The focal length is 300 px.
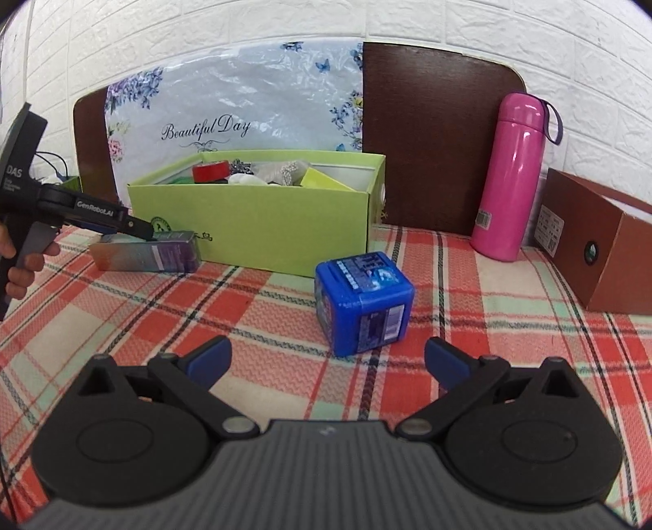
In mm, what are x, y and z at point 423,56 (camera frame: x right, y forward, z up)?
(117, 293, 255)

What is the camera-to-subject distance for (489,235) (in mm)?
309

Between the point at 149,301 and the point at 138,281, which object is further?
the point at 138,281

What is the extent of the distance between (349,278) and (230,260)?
15.4 cm

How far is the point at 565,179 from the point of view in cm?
27.6

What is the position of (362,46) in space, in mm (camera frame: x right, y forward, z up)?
(43, 303, 273)

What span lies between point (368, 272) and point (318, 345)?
67mm

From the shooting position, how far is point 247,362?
20.5 centimetres

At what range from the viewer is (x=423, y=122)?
0.33 metres

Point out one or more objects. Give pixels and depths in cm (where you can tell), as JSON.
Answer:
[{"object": "dark brown board", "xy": [432, 135], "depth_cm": 33.8}, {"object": "blue plastic cube-shaped container", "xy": [365, 300], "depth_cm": 19.0}, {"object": "brown cardboard box", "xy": [599, 261]}, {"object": "pink metal bottle", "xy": [512, 179], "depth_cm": 28.0}]

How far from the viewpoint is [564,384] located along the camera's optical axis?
0.213ft

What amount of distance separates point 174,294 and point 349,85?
315 mm

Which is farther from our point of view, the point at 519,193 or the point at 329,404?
the point at 519,193

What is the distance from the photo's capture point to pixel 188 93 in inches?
14.79

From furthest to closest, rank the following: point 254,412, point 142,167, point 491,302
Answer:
point 142,167, point 491,302, point 254,412

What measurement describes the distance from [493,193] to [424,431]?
1.041 ft

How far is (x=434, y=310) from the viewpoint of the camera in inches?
9.74

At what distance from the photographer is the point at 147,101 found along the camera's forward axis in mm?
392
